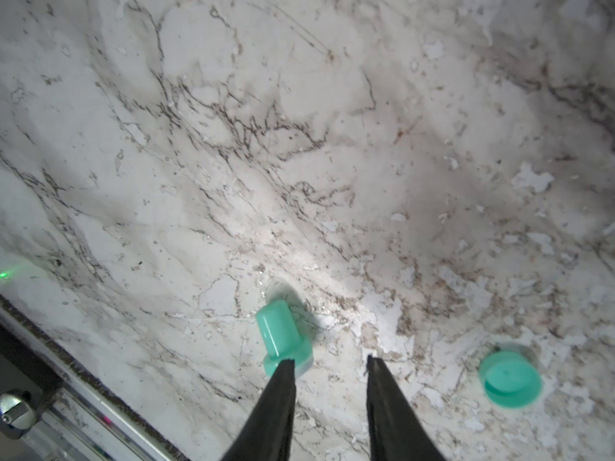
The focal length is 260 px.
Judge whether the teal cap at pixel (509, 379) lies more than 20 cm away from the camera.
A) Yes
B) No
B) No

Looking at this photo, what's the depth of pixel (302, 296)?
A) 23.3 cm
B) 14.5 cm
B) 14.5 cm

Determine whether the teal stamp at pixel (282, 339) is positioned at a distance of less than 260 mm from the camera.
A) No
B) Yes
B) Yes

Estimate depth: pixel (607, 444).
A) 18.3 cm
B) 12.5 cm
B) 12.5 cm

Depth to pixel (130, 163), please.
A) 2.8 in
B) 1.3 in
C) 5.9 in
C) 5.9 in

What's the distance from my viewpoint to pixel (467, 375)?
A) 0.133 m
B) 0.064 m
A) 0.133 m

